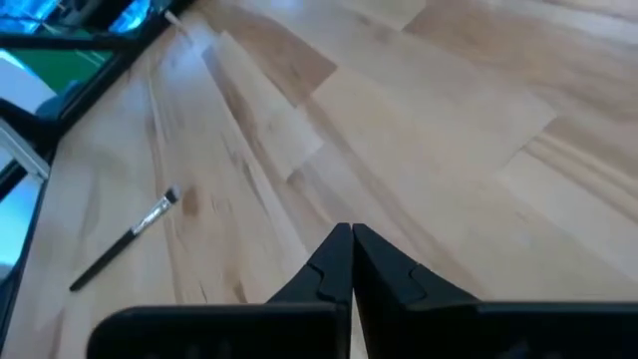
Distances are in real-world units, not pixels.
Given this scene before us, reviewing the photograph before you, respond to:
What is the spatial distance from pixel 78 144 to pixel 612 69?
62.5 centimetres

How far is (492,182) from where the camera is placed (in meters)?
0.14

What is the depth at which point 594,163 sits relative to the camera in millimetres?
118

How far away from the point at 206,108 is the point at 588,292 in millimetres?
311

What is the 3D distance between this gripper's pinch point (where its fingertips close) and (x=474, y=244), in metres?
0.05

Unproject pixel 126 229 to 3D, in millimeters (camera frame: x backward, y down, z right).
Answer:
(-288, 44, -177)

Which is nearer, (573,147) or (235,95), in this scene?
(573,147)

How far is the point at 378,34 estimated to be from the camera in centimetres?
22.5

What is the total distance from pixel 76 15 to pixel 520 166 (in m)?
1.03

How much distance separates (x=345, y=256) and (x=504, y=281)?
0.240 feet

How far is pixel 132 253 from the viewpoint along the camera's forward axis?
0.860 feet

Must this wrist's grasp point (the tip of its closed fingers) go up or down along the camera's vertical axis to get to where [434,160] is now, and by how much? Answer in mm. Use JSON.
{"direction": "up", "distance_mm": 28}

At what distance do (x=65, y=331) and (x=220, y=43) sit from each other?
32.2cm

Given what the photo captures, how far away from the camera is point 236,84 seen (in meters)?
0.31

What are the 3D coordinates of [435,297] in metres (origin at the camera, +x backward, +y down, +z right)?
(-0.060, 0.022, 0.021)

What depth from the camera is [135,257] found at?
10.15 inches

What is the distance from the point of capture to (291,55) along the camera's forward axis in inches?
10.89

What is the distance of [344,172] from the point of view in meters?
0.18

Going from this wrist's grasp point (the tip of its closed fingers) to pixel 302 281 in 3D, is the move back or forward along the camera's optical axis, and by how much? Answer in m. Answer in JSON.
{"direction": "back", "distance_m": 0.043}

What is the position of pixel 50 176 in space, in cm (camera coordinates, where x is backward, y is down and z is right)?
(-50.1, -0.7, -42.8)

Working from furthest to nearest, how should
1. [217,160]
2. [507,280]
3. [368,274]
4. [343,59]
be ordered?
[217,160]
[343,59]
[507,280]
[368,274]

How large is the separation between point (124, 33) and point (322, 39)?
467mm

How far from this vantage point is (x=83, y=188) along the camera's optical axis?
15.63 inches

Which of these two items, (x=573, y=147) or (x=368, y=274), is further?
(x=573, y=147)

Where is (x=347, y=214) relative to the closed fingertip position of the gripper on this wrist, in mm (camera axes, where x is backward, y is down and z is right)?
(-58, -1, 2)

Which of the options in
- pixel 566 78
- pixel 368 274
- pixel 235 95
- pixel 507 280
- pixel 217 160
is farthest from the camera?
pixel 235 95
